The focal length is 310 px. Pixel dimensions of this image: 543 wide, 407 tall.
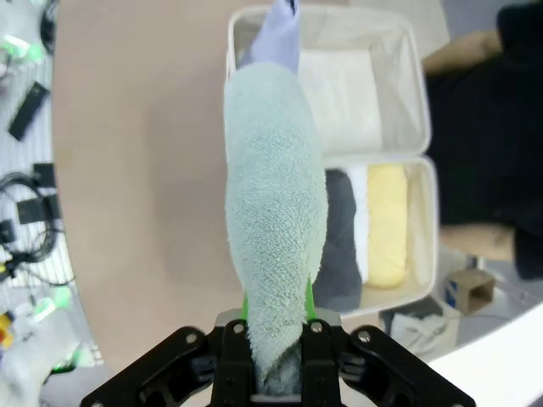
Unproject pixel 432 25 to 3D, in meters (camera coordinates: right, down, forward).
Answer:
(0.942, -1.092, 1.401)

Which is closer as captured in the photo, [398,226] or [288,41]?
[288,41]

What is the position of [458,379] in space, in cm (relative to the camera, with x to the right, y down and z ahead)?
(55.2, 49.9, 69.4)

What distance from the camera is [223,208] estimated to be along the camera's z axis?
52.7 cm

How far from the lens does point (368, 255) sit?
1.646 ft

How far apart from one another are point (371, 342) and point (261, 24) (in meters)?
0.43

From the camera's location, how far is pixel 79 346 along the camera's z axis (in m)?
0.66

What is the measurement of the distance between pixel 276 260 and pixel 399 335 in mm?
1241

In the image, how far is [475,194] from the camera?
1.465ft

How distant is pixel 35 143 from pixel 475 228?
0.99 meters

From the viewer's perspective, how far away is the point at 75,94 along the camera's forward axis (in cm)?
46.3

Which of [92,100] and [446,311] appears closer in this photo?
[92,100]

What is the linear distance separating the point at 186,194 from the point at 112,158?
151 mm

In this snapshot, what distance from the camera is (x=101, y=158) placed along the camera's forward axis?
1.600 feet

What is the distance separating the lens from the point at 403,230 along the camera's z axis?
0.50 metres

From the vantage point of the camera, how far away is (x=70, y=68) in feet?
1.49

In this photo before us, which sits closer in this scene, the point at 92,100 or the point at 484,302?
the point at 92,100
